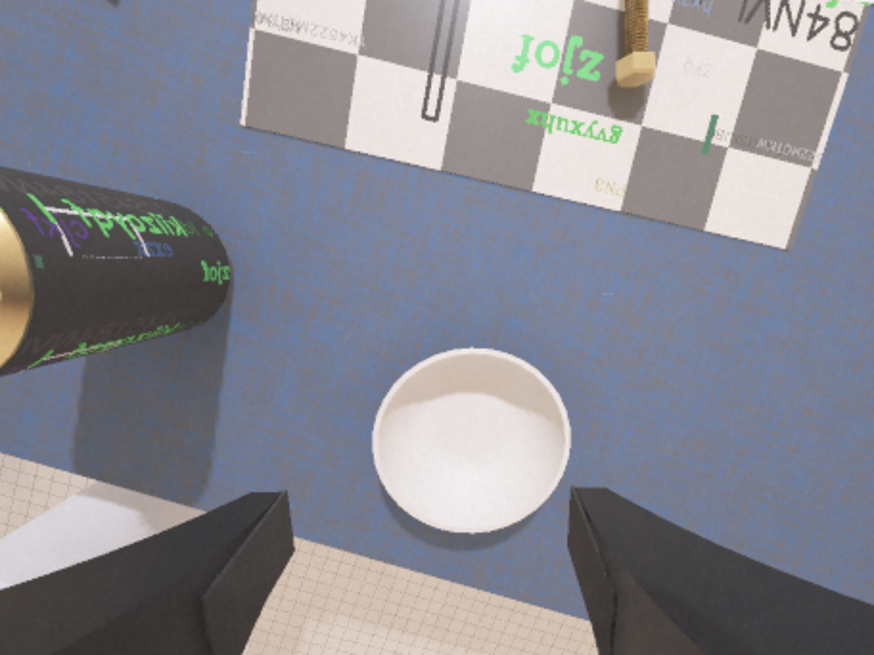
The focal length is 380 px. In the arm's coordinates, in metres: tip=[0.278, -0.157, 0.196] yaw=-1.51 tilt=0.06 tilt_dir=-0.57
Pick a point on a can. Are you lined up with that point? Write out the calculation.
Can: at (92, 269)
Going straight down, the gripper lands at: (448, 361)
Error right in the image ≈ -0.123 m
Error up in the image ≈ 0.055 m
Image right, in the arm's axes = (cos(yaw), sin(yaw)) = (cos(-1.51), sin(-1.51)) = (0.061, -0.998)
Image up, in the arm's axes = (-sin(yaw), cos(yaw)) = (0.998, 0.061)
Move = error right · image right + error up · image up = -0.123 · (0.061, -0.998) + 0.055 · (0.998, 0.061) = (0.047, 0.126) m
New position = tip + move = (0.278, -0.157) + (0.047, 0.126) = (0.325, -0.031) m
Length of the move = √(0.047² + 0.126²) = 0.134 m
Lined up (within 0.02 m)? 0.134 ≥ 0.02, so no
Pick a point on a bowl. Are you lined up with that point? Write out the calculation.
Bowl: at (472, 441)
Going straight down, the gripper lands at: (448, 361)
Error right in the image ≈ 0.014 m
Error up in the image ≈ -0.057 m
Image right, in the arm's axes = (cos(yaw), sin(yaw)) = (cos(-1.51), sin(-1.51)) = (0.061, -0.998)
Image up, in the arm's axes = (-sin(yaw), cos(yaw)) = (0.998, 0.061)
Move = error right · image right + error up · image up = 0.014 · (0.061, -0.998) + (-0.057) · (0.998, 0.061) = (-0.056, -0.017) m
New position = tip + move = (0.278, -0.157) + (-0.056, -0.017) = (0.222, -0.174) m
Length of the move = √((-0.056)² + (-0.017)²) = 0.059 m
Lined up (within 0.02 m)? 0.059 ≥ 0.02, so no
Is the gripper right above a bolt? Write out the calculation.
Bolt: at (637, 31)
Going straight down, the gripper lands at: (448, 361)
Error right in the image ≈ 0.102 m
Error up in the image ≈ 0.173 m
Image right, in the arm's axes = (cos(yaw), sin(yaw)) = (cos(-1.51), sin(-1.51)) = (0.061, -0.998)
Image up, in the arm's axes = (-sin(yaw), cos(yaw)) = (0.998, 0.061)
Move = error right · image right + error up · image up = 0.102 · (0.061, -0.998) + 0.173 · (0.998, 0.061) = (0.179, -0.091) m
New position = tip + move = (0.278, -0.157) + (0.179, -0.091) = (0.457, -0.248) m
Length of the move = √(0.179² + (-0.091)²) = 0.201 m
Lined up (within 0.02 m)? 0.201 ≥ 0.02, so no
